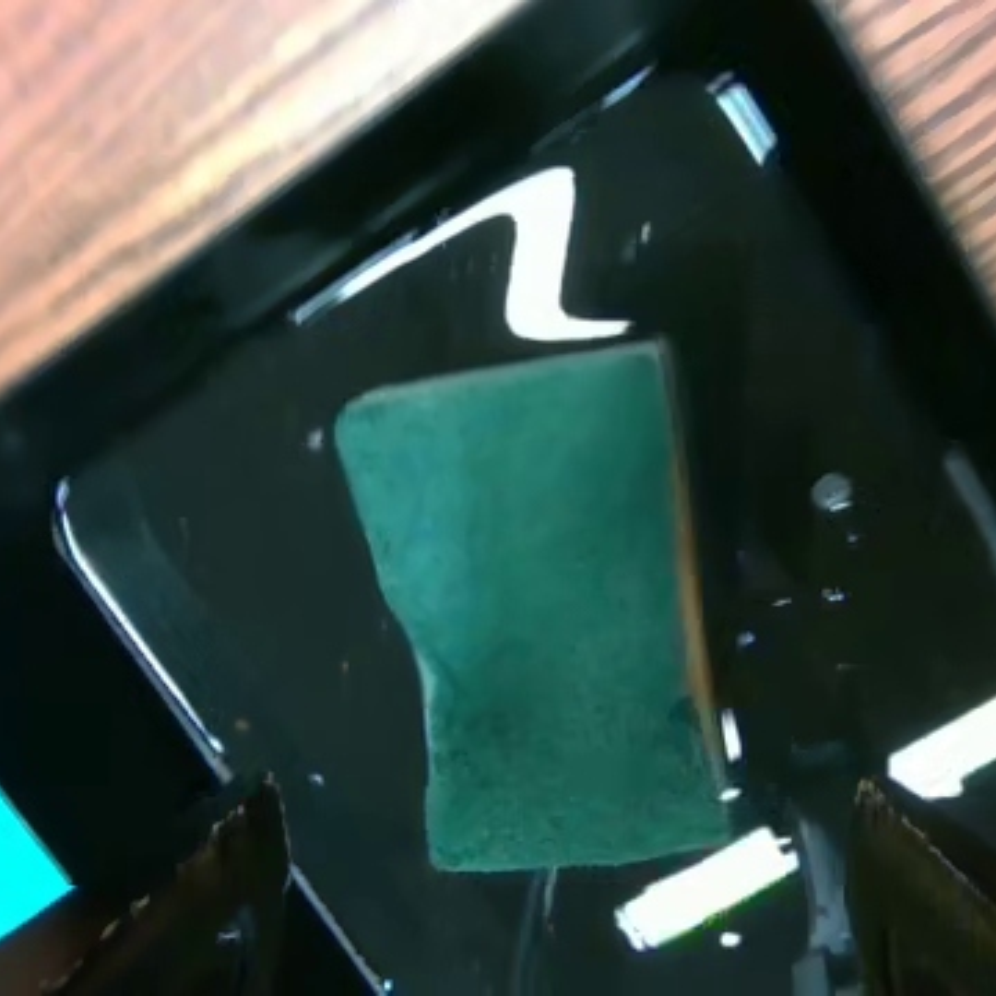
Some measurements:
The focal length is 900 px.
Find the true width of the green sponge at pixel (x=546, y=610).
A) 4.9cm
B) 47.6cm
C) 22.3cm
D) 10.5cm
A) 4.9cm

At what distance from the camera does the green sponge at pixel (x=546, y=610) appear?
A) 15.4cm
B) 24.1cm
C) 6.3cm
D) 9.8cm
A) 15.4cm

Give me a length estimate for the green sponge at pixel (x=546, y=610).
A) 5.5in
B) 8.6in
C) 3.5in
C) 3.5in

